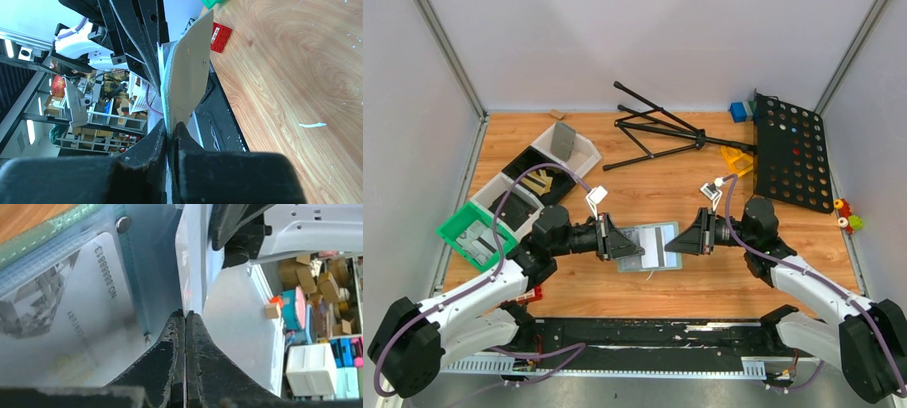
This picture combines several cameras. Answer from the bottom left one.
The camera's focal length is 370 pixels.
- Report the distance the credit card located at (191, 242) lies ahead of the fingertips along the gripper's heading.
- Still 2.0cm.
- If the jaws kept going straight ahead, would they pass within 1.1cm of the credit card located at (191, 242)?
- No.
